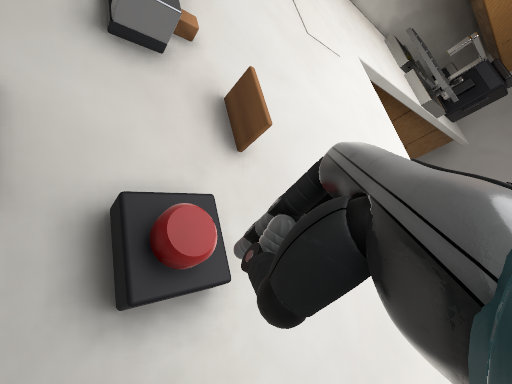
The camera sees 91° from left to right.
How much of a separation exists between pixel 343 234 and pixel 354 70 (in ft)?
3.633

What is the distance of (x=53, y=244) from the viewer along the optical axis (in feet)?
0.643

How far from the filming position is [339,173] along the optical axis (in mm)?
106

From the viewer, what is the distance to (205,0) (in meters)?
0.498

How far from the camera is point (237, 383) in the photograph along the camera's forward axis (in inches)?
9.38

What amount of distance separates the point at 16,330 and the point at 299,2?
1.102 m

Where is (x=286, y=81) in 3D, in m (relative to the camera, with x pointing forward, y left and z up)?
(0.575, -0.069, 0.251)

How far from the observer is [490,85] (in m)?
2.193

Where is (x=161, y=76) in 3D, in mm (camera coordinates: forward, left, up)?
(340, 127, 155)

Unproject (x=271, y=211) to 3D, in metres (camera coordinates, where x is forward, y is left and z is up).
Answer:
(0.149, -0.009, -0.012)

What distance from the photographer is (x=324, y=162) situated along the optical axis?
0.122m

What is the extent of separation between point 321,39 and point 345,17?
67.0 centimetres

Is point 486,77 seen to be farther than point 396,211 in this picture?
Yes

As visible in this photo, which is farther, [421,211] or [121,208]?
[121,208]

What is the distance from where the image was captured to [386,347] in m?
0.401

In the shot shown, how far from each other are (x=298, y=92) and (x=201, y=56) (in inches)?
10.16

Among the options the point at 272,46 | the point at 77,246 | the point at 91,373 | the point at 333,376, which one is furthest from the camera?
the point at 272,46

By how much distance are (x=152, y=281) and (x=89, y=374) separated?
0.241ft

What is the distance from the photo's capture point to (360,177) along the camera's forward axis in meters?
0.091

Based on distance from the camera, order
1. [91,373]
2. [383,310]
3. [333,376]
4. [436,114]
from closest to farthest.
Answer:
[91,373] → [333,376] → [383,310] → [436,114]

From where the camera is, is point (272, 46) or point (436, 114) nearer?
point (272, 46)

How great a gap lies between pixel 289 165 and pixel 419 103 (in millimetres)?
1778

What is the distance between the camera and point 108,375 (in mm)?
185
